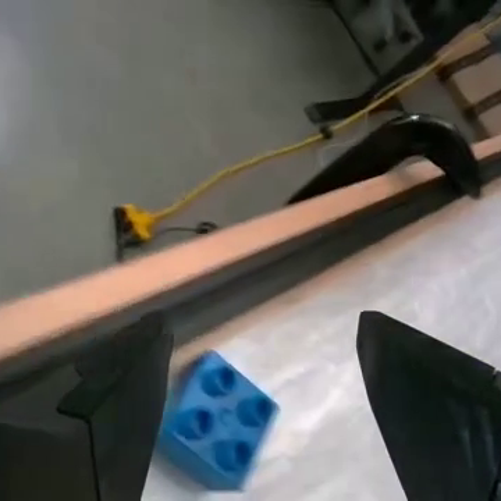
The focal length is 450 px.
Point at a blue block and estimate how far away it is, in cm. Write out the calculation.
Pixel: (220, 419)
Edges: (184, 472), (248, 379)
Size in pixels = sqrt((248 - 184)^2 + (472 - 379)^2) = 113 px
Real size ≈ 3.7 cm
Distance = focal length * real size / size in pixels = 450 * 3.7 / 113 = 14.7 cm
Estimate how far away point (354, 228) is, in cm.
24.1
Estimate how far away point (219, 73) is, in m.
1.660
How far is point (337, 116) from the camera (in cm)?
195.6
